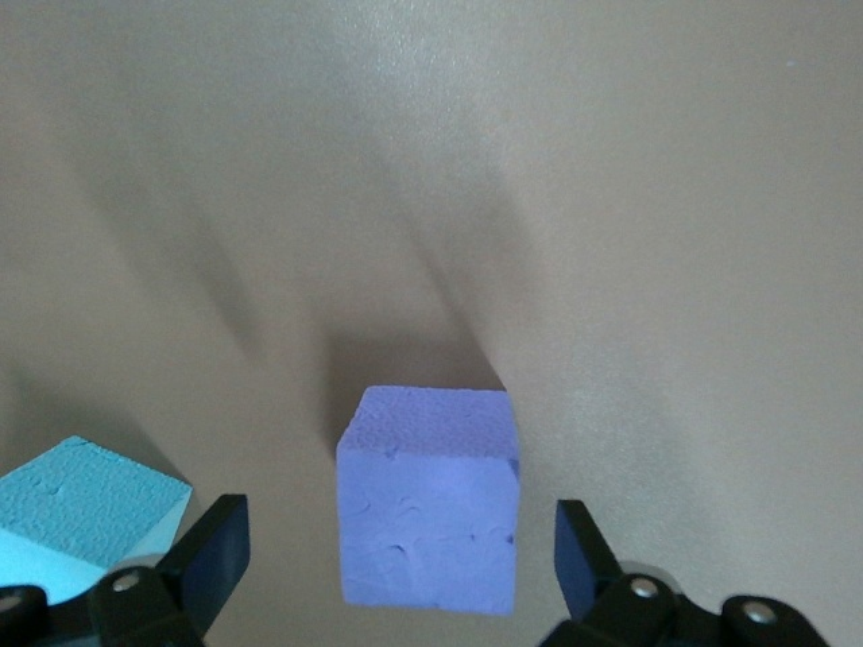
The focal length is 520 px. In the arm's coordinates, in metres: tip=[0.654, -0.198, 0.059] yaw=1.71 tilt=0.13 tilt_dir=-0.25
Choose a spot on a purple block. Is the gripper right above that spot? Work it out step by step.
Purple block: at (426, 457)
Going straight down, the gripper lands at: (404, 516)
Error right in the image ≈ 0.008 m
Error up in the image ≈ 0.021 m
Image right, in the arm's axes = (cos(yaw), sin(yaw)) = (cos(1.71), sin(1.71)) = (-0.139, 0.990)
Image up, in the arm's axes = (-sin(yaw), cos(yaw)) = (-0.990, -0.139)
Move = error right · image right + error up · image up = 0.008 · (-0.139, 0.990) + 0.021 · (-0.990, -0.139) = (-0.022, 0.005) m
Target = tip + move = (0.654, -0.198) + (-0.022, 0.005) = (0.632, -0.193) m
Distance to move = √((-0.022)² + 0.005²) = 0.023 m
Lined up (within 0.02 m)? 0.023 ≥ 0.02, so no
